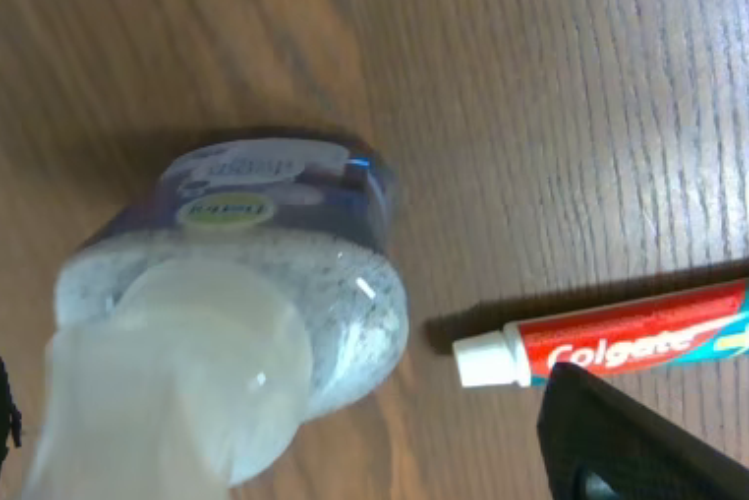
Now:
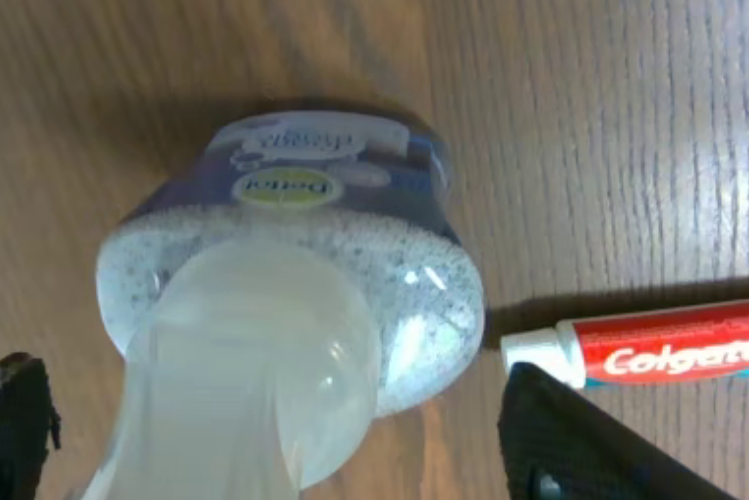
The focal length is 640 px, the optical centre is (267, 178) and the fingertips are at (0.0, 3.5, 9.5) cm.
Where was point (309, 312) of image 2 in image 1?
[242, 322]
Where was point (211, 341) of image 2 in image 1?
[149, 348]
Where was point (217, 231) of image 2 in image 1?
[160, 253]
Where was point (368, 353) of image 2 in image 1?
[298, 357]
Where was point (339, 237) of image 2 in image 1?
[269, 252]
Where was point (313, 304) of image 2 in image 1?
[246, 315]
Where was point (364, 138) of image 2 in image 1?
[304, 162]
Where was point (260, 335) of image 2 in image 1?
[194, 341]
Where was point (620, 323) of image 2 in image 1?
[559, 322]
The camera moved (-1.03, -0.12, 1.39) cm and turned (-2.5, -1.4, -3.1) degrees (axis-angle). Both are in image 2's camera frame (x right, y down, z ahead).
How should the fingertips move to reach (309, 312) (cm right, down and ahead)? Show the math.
In image 1: (242, 322)
Lens distortion: small
Without the rotation = (242, 322) rotated by (2.5, 1.4, 3.1) degrees = (251, 292)
Shift in x = 251 − 309 = -58 px
Pixels from centre = 251 − 267 = -16 px
Depth = (focal length × move right − pixels from centre × move ahead) ÷ shift = (640 × (-1.03) − (-16) × 1.39) ÷ (-58) = (-659.2 − (-22.24)) ÷ (-58) = -636.96 ÷ (-58) = 11.0 cm
Right of the camera = (x − centre x) × depth ÷ focal length = (309 − 267) × 11.0 ÷ 640 = 0.7 cm
Down from the camera = (y − centre y) × depth ÷ focal length = (312 − 178) × 11.0 ÷ 640 = 2.3 cm
Offset = (right, down, depth) − fingertips = (0.7, 2.3, 11.0) − (0.0, 3.5, 9.5) = (0.7, -1.2, 1.5) cm
Would the fingertips close on that exact spot? no
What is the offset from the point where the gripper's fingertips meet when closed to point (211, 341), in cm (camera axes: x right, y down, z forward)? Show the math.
In image 1: (149, 348)
Lens distortion: small
Without the rotation = (149, 348) rotated by (2.5, 1.4, 3.1) degrees = (158, 312)
Shift in x = 158 − 211 = -53 px
Pixels from centre = 158 − 267 = -109 px
Depth = (focal length × move right − pixels from centre × move ahead) ÷ shift = (640 × (-1.03) − (-109) × 1.39) ÷ (-53) = (-659.2 − (-151.51)) ÷ (-53) = -507.69 ÷ (-53) = 9.6 cm
Right of the camera = (x − centre x) × depth ÷ focal length = (211 − 267) × 9.6 ÷ 640 = -0.8 cm
Down from the camera = (y − centre y) × depth ÷ focal length = (341 − 178) × 9.6 ÷ 640 = 2.4 cm
Offset = (right, down, depth) − fingertips = (-0.8, 2.4, 9.6) − (0.0, 3.5, 9.5) = (-0.8, -1.1, 0.1) cm
Would the fingertips close on that exact spot? maybe
